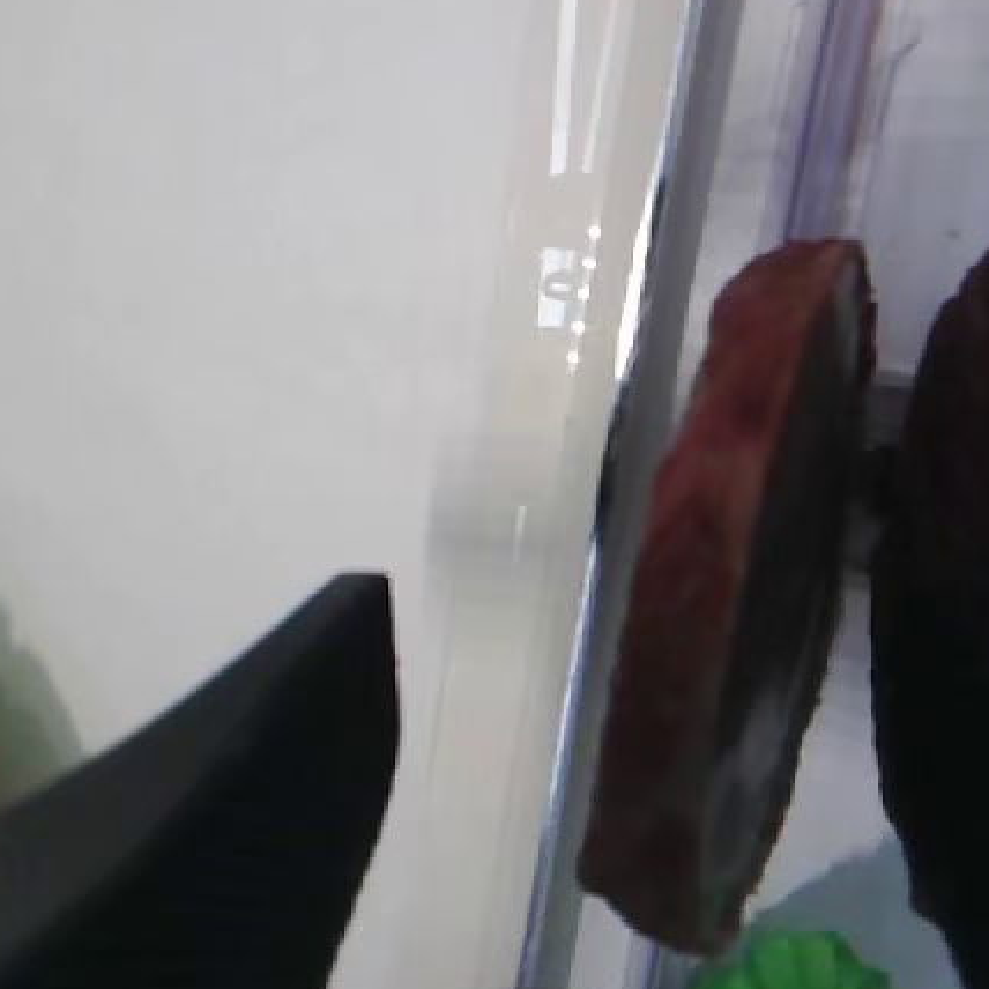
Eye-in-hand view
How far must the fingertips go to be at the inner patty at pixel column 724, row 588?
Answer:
Approx. 15 mm.
